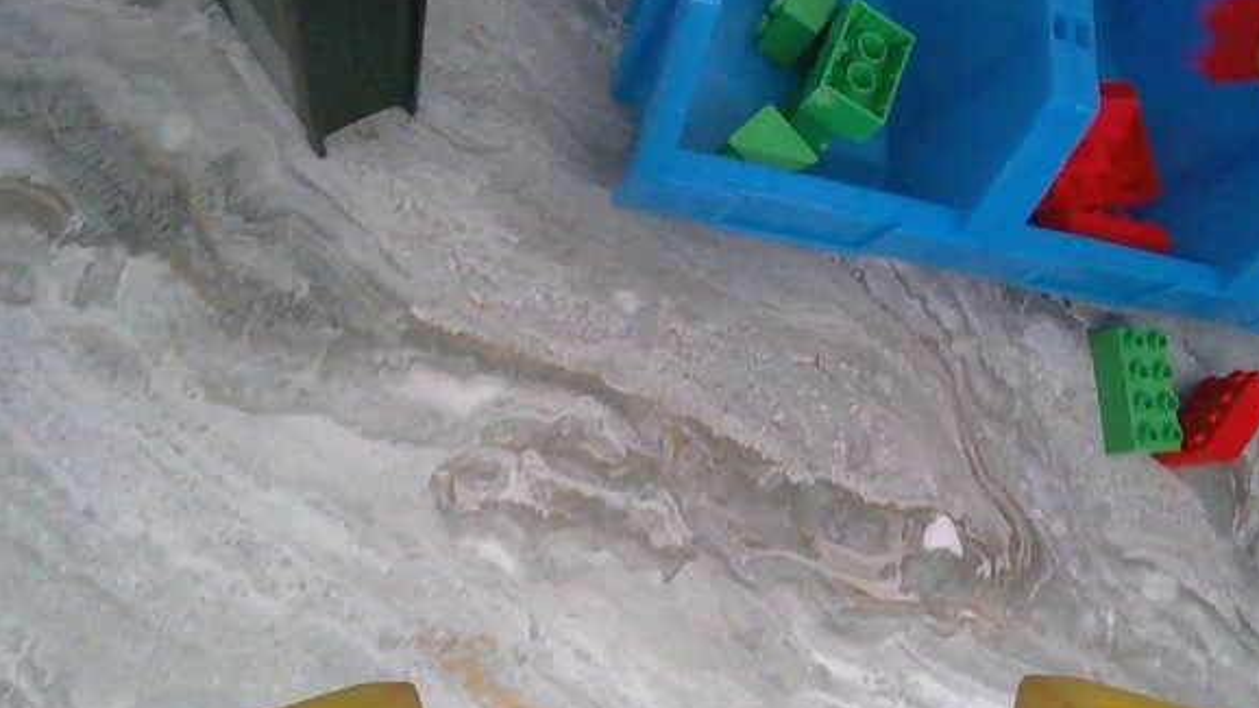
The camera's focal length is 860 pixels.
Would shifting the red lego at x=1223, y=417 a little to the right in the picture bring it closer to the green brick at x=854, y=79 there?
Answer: no
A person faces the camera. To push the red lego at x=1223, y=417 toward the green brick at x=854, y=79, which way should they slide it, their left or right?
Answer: right
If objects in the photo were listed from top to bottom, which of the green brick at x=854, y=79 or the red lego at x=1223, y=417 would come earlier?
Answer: the green brick
